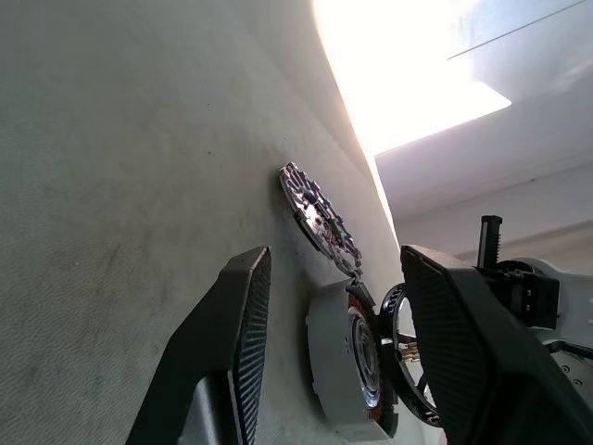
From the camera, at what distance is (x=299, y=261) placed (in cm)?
24.8

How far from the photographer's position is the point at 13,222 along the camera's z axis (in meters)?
0.09

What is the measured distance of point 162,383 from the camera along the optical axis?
6.1 cm

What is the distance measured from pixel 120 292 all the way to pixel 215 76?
0.16m

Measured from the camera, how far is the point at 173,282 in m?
0.14

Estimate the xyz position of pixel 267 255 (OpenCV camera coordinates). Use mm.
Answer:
(-10, 10, 113)

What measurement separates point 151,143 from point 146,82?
3.2 centimetres

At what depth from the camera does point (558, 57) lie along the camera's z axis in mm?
1052

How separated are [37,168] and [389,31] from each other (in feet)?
3.06

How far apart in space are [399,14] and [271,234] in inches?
32.45

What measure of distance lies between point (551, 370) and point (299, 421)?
0.490 ft

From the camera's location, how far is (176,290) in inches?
5.39

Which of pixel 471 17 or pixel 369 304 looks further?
pixel 471 17

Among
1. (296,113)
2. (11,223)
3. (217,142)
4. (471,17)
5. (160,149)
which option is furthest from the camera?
(471,17)

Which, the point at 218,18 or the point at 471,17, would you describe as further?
the point at 471,17

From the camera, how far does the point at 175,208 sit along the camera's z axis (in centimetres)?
15.1

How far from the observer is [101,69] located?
0.14m

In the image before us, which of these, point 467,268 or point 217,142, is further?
point 217,142

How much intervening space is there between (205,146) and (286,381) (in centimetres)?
12.6

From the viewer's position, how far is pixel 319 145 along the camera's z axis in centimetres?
40.7

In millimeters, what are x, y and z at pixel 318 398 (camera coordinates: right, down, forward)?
(11, 98, 206)

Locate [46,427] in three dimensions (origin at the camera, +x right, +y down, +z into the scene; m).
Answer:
(-0.060, 0.048, 0.085)

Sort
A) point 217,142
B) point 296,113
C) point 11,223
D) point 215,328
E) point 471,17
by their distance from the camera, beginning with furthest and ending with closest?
point 471,17 > point 296,113 > point 217,142 > point 11,223 > point 215,328
